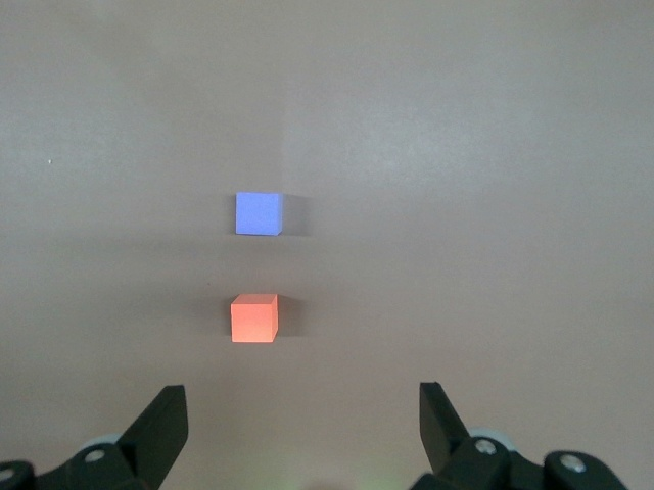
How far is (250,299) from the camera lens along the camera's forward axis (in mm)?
619

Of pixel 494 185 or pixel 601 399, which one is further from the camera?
pixel 601 399

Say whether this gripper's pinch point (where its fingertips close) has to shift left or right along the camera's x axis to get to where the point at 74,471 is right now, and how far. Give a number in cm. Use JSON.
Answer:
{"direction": "left", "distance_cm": 5.3}

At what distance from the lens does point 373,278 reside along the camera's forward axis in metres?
0.639

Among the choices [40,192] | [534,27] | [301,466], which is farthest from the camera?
[301,466]

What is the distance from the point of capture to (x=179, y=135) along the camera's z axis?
0.610 m

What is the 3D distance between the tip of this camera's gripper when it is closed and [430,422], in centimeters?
5.3

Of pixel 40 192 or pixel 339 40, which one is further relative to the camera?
pixel 40 192

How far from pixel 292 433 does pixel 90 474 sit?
650 mm

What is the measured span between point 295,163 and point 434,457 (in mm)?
532

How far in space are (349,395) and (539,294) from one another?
1.160ft

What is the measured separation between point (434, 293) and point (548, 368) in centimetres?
23.3

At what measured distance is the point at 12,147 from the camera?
0.619 m

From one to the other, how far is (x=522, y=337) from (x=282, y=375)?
40.5 cm

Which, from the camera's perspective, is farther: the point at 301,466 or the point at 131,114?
the point at 301,466

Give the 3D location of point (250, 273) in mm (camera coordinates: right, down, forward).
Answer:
(-128, 43, 644)

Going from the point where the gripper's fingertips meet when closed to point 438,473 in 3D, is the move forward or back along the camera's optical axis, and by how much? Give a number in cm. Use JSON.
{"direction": "back", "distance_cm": 7.7}

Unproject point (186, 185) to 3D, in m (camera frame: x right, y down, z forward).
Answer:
(-0.226, -0.097, 0.623)

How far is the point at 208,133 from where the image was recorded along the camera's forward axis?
1.997ft

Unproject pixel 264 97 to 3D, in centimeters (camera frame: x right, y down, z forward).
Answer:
(-9.9, -22.6, 59.8)

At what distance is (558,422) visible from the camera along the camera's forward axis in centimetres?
67.0

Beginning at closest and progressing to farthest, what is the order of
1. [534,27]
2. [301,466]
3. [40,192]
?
1. [534,27]
2. [40,192]
3. [301,466]

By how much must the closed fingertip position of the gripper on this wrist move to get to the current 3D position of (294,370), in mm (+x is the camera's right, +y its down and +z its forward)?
(-48, 149, 505)

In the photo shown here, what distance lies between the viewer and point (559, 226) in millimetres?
617

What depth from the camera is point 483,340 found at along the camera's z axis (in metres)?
0.650

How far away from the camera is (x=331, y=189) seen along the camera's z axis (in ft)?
2.026

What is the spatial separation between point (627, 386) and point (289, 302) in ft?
1.914
